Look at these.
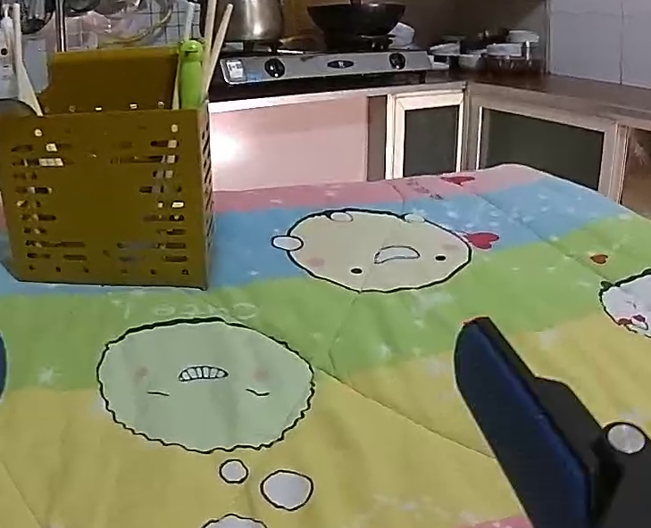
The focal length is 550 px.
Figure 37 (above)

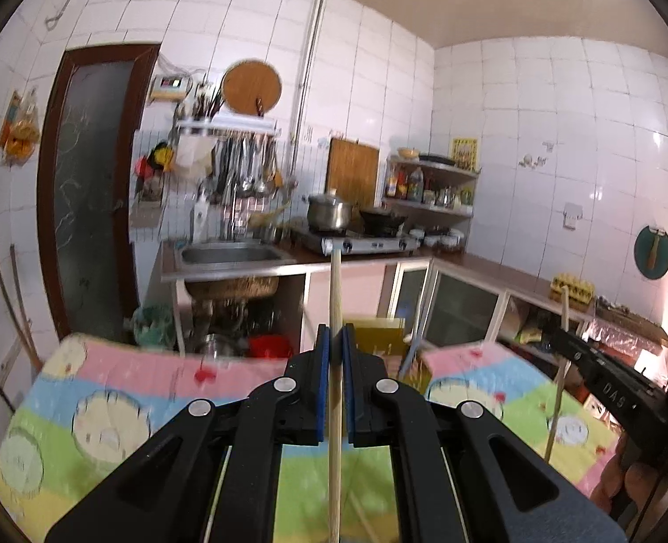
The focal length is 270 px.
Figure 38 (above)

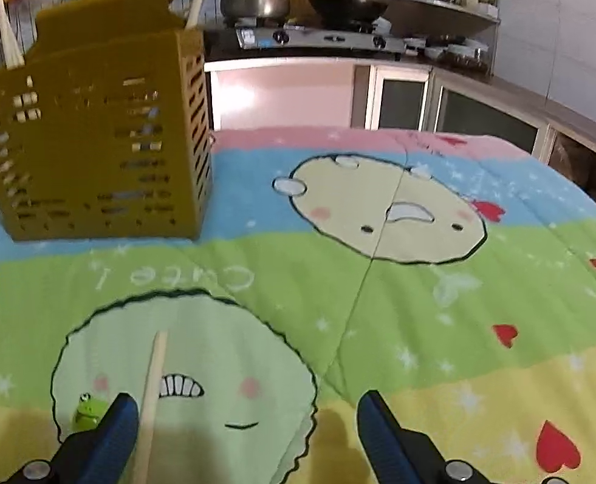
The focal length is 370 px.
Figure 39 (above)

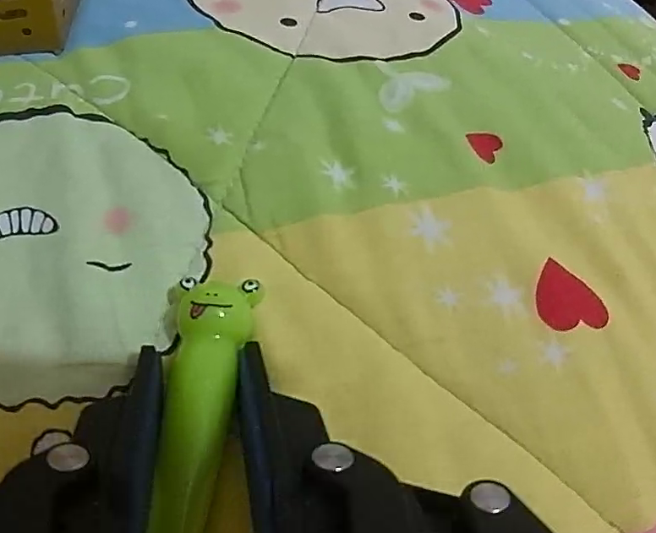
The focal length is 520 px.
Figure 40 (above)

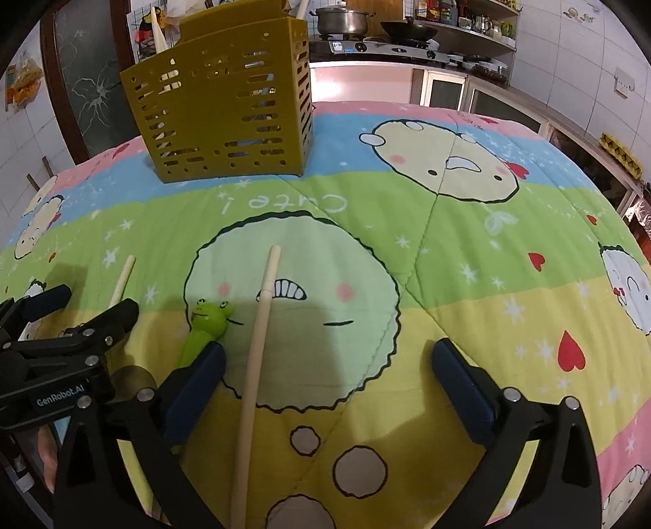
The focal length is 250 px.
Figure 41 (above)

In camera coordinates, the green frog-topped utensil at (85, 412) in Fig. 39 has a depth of 11.7 cm.
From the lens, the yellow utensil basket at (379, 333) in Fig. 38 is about 37.3 cm away.
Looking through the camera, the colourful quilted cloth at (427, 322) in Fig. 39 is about 17.2 cm away.
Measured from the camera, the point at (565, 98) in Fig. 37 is 135.7 cm away.
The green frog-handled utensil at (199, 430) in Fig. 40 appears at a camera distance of 10.2 cm.
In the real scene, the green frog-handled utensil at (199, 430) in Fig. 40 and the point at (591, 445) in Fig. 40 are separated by 10.2 cm, point to point.
